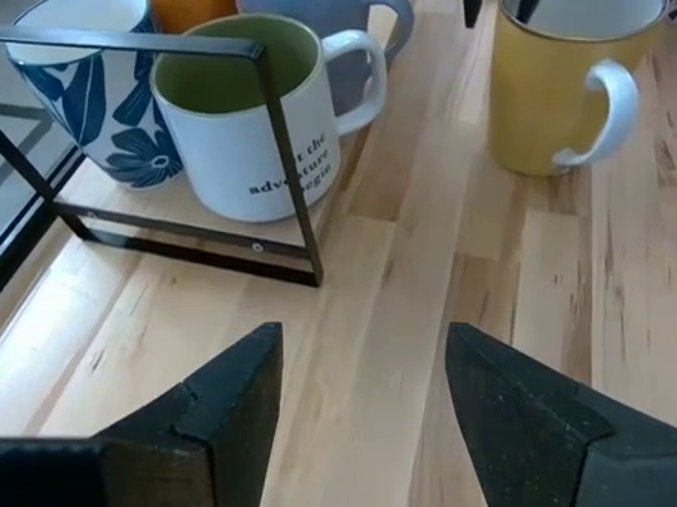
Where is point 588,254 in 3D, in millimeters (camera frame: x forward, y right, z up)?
(323, 166, -1)

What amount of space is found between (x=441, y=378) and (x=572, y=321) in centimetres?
8.9

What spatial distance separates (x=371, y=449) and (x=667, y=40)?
1.485 feet

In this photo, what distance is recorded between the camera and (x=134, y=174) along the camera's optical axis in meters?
0.312

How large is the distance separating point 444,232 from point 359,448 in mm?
159

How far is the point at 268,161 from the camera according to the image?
10.03 inches

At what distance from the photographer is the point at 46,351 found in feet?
1.044

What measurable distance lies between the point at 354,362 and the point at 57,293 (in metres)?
0.225

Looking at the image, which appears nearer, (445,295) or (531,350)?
(531,350)

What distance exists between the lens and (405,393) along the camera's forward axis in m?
0.281

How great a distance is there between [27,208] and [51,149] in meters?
1.729

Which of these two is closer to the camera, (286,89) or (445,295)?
(286,89)

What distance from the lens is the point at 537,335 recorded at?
293 mm

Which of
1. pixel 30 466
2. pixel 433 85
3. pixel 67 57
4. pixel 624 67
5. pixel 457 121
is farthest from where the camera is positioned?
pixel 433 85

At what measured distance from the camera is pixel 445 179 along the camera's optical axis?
1.228 ft

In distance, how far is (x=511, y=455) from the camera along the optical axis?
78 millimetres

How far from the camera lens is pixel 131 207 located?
32.2 centimetres

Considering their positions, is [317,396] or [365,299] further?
[365,299]

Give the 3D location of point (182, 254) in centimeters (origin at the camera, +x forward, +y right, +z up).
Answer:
(35.5, -11.6, -0.1)

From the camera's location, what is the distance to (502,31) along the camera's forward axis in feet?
0.987

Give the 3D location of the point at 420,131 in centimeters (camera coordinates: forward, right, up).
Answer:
(40.9, 6.9, 10.3)

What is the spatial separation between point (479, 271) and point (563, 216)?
77mm

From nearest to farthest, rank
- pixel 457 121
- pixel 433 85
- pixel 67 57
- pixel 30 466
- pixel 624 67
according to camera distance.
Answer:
1. pixel 30 466
2. pixel 67 57
3. pixel 624 67
4. pixel 457 121
5. pixel 433 85
